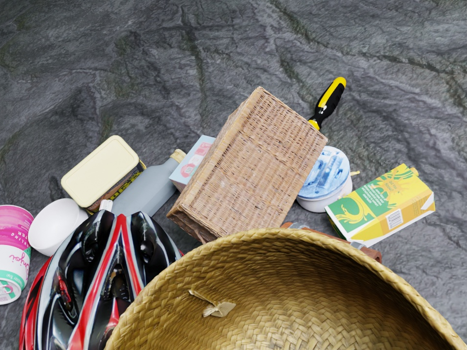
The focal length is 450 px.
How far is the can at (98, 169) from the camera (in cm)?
77.0
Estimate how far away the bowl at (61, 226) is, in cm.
78.2
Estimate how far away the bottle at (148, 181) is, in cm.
76.0
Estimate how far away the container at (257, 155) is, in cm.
57.4
